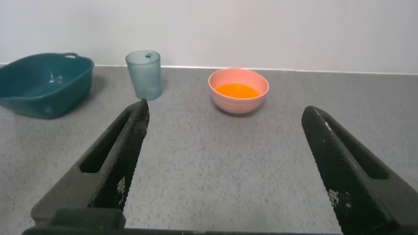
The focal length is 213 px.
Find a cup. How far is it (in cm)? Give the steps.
Position in the image: (143, 74)
Edge pixels: (131, 76), (161, 74)
Size in the image = sqrt((161 - 131)**2 + (76 - 74)**2) = 30 px
Actual size ~ 7.3 cm
Distance from the camera = focal length * actual size / size in the image = 213 * 7.3 / 30 = 51.8 cm
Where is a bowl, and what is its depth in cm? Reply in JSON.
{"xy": [238, 90], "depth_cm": 56.9}
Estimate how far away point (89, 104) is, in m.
0.552
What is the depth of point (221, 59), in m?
0.708
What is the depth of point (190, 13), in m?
0.620
